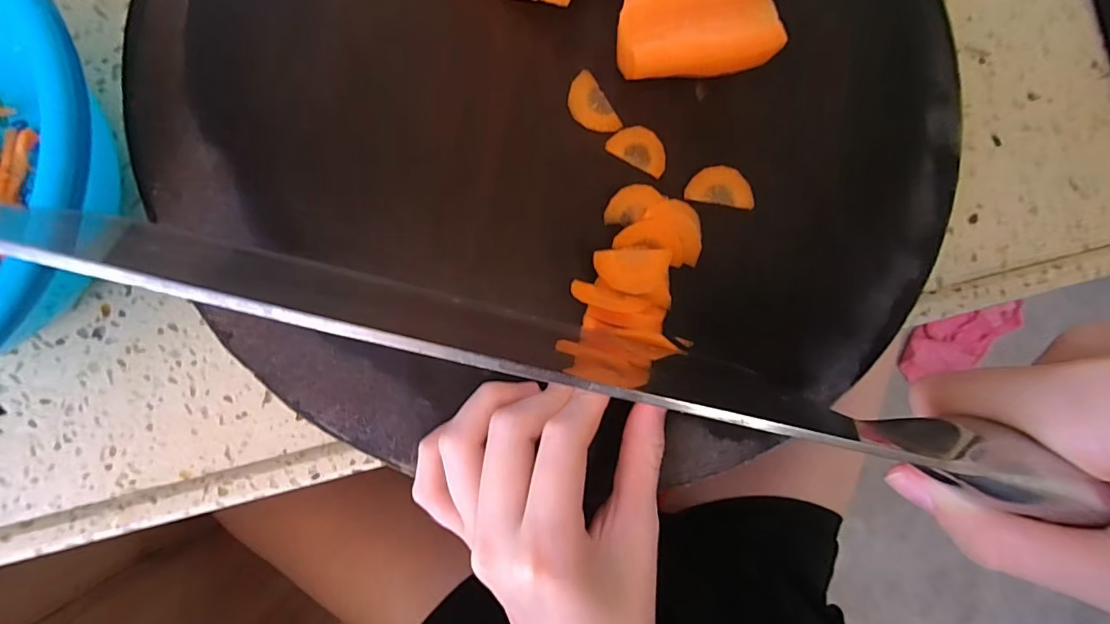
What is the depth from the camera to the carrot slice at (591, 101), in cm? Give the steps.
Edge pixels: (577, 74), (613, 133)
Real span parallel to the image plane ≈ 2.8 cm
Span in the image = √((613 - 577)² + (133 - 74)²) = 69 px
Focal length ≈ 500 px
Distance from the camera = focal length · real span / span in the image = 500 · 2.8 / 69 = 20.3 cm
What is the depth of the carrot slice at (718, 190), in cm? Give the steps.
Edge pixels: (683, 192), (754, 203)
Real span parallel to the image plane ≈ 3.0 cm
Span in the image = √((754 - 683)² + (203 - 192)²) = 72 px
Distance from the camera = focal length · real span / span in the image = 500 · 3.0 / 72 = 20.8 cm
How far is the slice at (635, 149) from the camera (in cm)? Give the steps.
Edge pixels: (608, 140), (664, 170)
Real span parallel to the image plane ≈ 2.6 cm
Span in the image = √((664 - 608)² + (170 - 140)²) = 64 px
Distance from the camera = focal length · real span / span in the image = 500 · 2.6 / 64 = 20.3 cm
